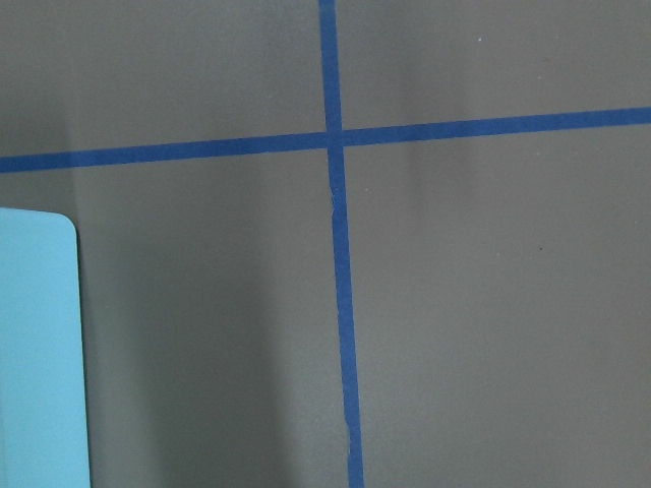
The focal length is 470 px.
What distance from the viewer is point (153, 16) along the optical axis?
28.8 centimetres

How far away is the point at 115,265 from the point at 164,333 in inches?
2.11

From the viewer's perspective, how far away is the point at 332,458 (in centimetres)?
31.0

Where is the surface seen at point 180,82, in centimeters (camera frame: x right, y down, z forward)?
(-9.0, -9.9, 29.1)

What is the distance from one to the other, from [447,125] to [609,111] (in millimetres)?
103

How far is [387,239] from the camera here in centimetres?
29.9

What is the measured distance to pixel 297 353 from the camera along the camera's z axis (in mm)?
304

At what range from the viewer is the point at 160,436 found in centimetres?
30.8

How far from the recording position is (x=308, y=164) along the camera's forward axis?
0.29 meters

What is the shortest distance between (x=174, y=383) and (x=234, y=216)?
0.12 metres

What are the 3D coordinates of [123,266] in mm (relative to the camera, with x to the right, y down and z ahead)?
(-129, 16, 300)

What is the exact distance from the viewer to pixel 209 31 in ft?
0.95

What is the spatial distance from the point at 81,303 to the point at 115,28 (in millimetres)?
174

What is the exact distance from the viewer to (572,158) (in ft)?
0.97

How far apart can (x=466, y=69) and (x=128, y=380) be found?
293 mm

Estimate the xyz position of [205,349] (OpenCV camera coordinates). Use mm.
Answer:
(-77, 69, 304)

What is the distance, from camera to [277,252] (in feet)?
0.98

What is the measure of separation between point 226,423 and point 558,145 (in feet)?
0.91
